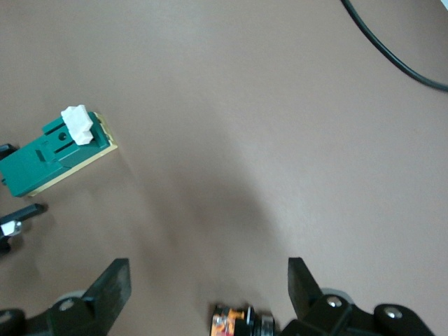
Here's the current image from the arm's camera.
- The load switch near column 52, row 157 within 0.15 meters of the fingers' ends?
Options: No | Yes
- No
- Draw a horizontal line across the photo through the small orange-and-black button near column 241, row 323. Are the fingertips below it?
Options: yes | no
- no
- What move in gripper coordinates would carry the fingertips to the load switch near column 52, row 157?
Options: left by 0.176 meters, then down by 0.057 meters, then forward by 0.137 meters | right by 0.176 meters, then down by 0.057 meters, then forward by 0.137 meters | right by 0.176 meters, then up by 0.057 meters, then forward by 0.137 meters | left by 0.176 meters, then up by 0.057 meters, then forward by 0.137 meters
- left by 0.176 meters, then up by 0.057 meters, then forward by 0.137 meters
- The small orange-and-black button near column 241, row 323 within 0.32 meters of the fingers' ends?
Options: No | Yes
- Yes
